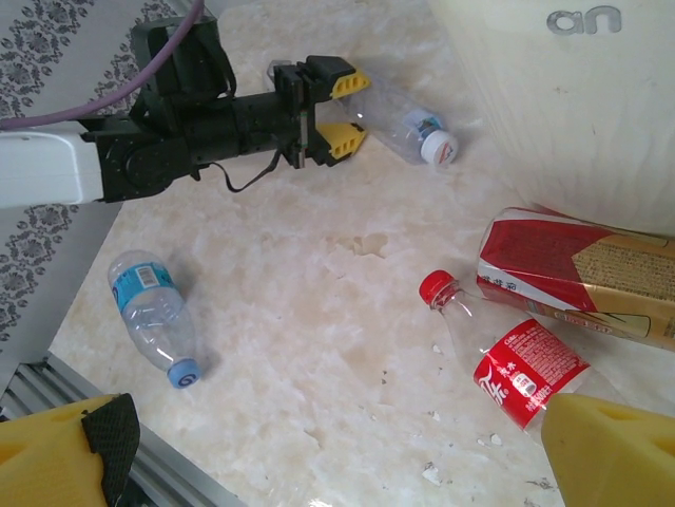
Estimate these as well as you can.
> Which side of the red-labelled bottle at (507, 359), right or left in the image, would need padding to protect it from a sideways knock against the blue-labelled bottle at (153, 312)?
left
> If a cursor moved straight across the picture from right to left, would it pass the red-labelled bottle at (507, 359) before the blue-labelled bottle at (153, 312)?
yes
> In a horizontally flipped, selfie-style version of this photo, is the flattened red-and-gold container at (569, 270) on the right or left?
left
